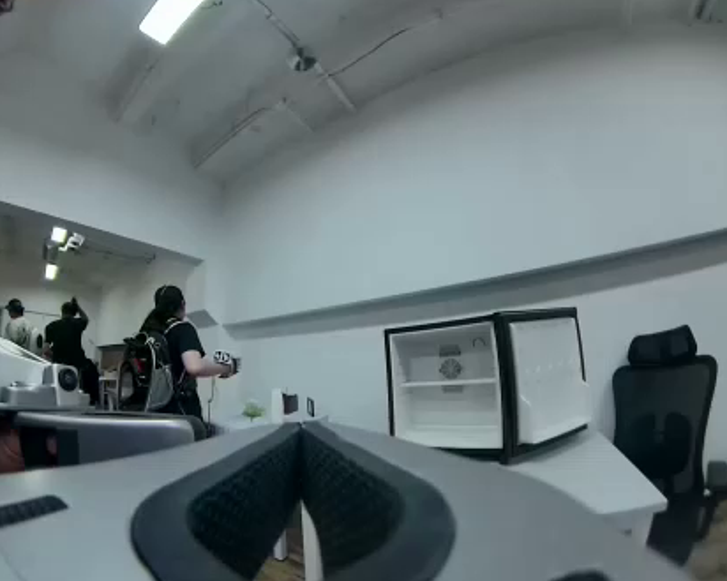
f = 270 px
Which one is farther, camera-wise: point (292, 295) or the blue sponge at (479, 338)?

I don't see a blue sponge.

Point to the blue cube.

The camera can't see the blue cube from here.

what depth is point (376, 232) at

1.79 metres

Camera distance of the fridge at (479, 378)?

1.07 metres

